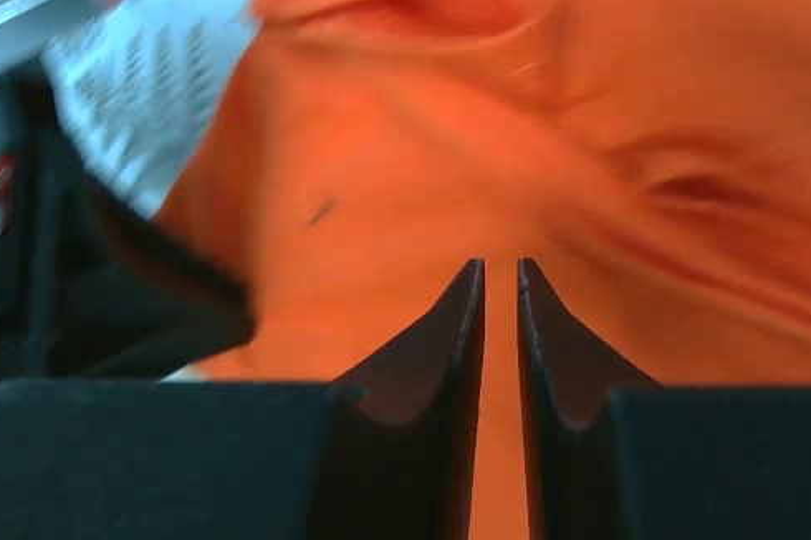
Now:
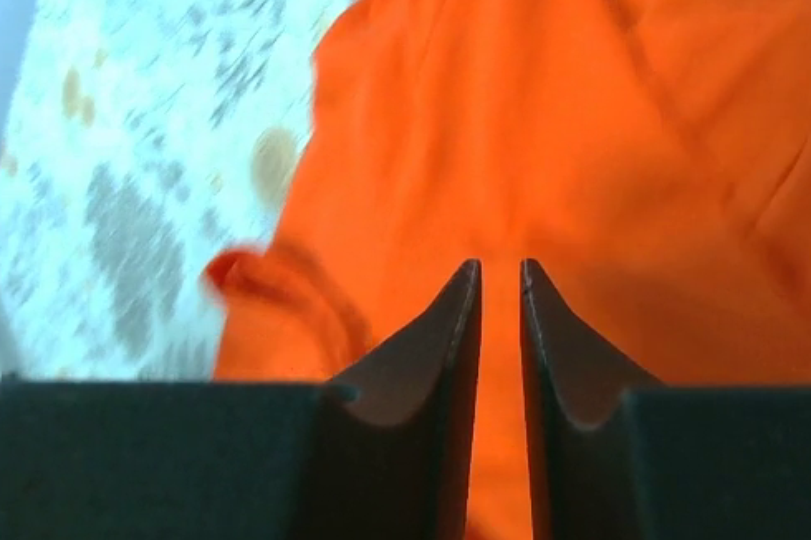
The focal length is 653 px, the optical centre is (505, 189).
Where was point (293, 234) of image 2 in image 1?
out of view
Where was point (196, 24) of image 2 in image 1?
out of view
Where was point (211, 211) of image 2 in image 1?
out of view
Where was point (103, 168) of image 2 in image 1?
out of view
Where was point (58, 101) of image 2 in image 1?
out of view
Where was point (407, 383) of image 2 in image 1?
on the gripper
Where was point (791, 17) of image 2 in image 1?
out of view
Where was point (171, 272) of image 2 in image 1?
out of view
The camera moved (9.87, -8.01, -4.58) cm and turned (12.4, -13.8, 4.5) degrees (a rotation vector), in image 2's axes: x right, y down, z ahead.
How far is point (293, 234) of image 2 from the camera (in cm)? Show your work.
Same point in image 1: out of view, so can't triangulate
Depth by eye: about 26.8 cm
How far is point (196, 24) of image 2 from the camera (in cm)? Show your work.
Same point in image 1: out of view, so can't triangulate
Depth by eye: about 35.8 cm
